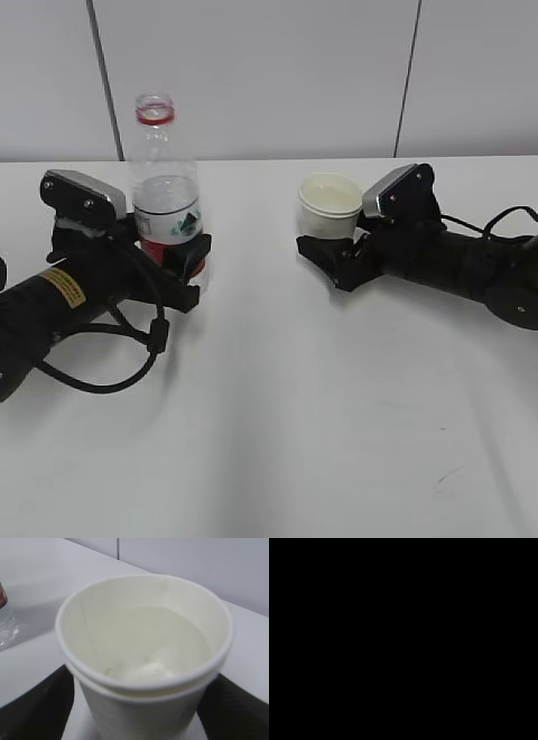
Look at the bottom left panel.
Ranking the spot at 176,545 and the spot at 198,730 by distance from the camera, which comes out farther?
the spot at 176,545
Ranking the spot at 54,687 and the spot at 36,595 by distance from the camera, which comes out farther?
the spot at 36,595
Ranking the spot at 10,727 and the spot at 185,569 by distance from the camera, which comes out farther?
the spot at 185,569
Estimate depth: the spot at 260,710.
about 0.072 metres
